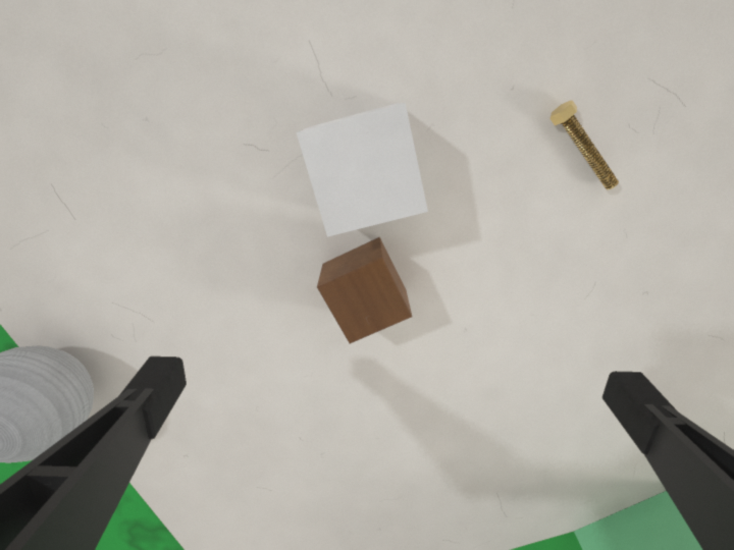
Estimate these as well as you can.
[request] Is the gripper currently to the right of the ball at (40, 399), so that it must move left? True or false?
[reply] True
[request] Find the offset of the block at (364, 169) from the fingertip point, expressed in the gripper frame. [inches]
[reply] 0.3 left, then 1.9 up, then 1.4 forward
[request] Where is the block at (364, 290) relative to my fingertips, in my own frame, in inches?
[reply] 0.3 left, then 0.2 up, then 1.6 forward
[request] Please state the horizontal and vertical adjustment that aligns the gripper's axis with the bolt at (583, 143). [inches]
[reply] 2.6 right, then 2.0 up
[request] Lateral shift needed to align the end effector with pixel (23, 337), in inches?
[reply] 5.9 left
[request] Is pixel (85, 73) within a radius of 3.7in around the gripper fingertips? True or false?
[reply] False
